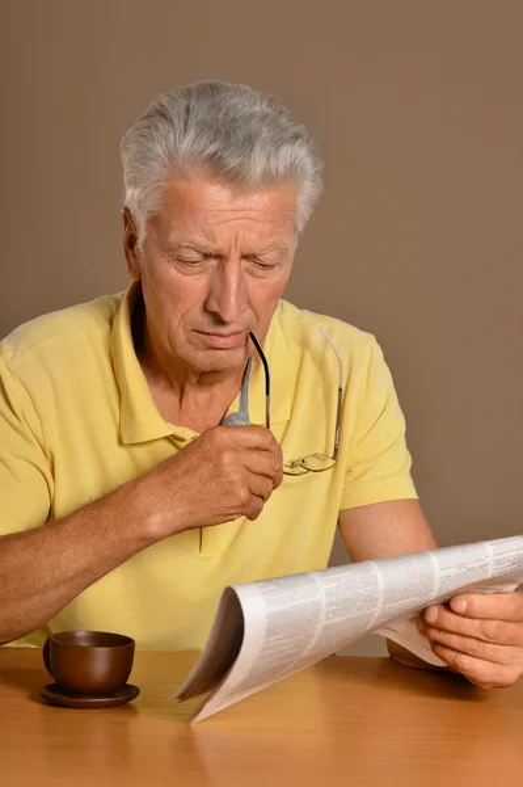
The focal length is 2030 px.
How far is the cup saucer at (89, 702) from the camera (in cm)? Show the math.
Edges: (39, 693), (139, 694)
Physical span ≈ 7.8 cm
Apparent span = √((139 − 39)² + (694 − 693)²) = 100 px
Depth = focal length × physical span / apparent span = 2030 × 7.8 / 100 = 158.3 cm
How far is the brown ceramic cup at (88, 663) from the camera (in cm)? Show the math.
Edges: (42, 659), (133, 659)
Physical span ≈ 7.1 cm
Apparent span = 133 − 42 = 91 px
Depth = focal length × physical span / apparent span = 2030 × 7.1 / 91 = 158.4 cm
